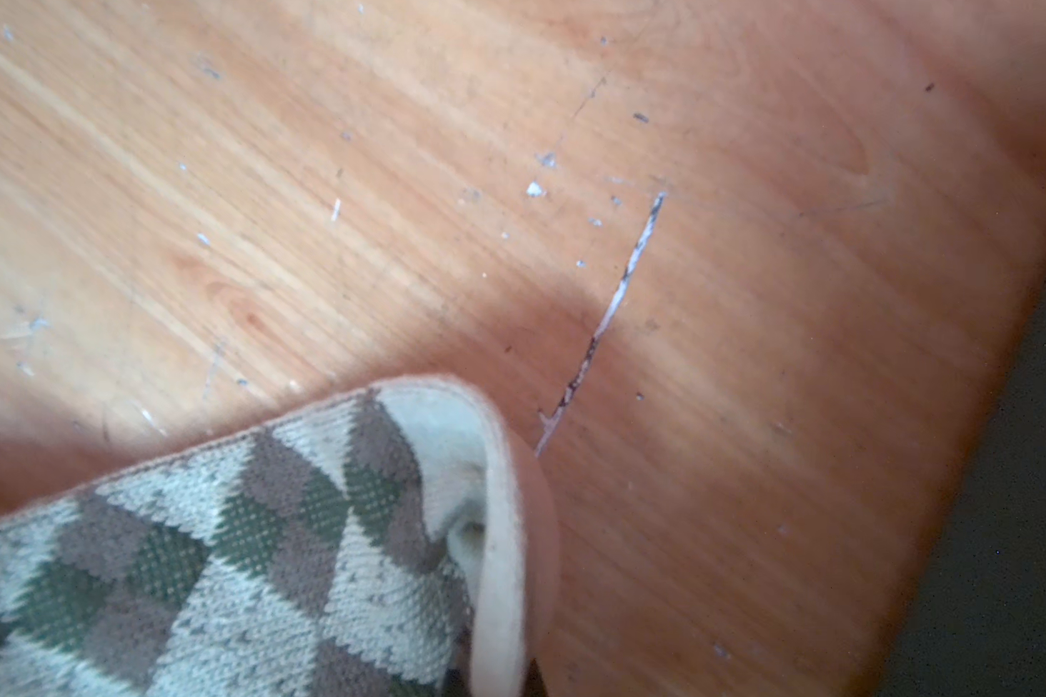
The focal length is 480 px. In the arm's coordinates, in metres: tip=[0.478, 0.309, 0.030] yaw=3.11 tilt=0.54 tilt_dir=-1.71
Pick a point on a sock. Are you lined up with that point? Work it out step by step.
Sock: at (193, 618)
Where the gripper would land: (484, 635)
Error right in the picture ≈ -0.053 m
Error up in the picture ≈ 0.009 m
Picture right, in the arm's axes = (cos(yaw), sin(yaw)) = (cos(3.11), sin(3.11)) = (-1.000, 0.032)
Picture up, in the arm's axes = (-sin(yaw), cos(yaw)) = (-0.032, -1.000)
Move = error right * picture right + error up * picture up = -0.053 * (-1.000, 0.032) + 0.009 * (-0.032, -1.000) = (0.053, -0.011) m
Target = tip + move = (0.478, 0.309) + (0.053, -0.011) = (0.531, 0.298) m
Distance to move = sqrt(0.053^2 + (-0.011)^2) = 0.054 m
Lined up (within 0.02 m)? 0.054 >= 0.02, so no
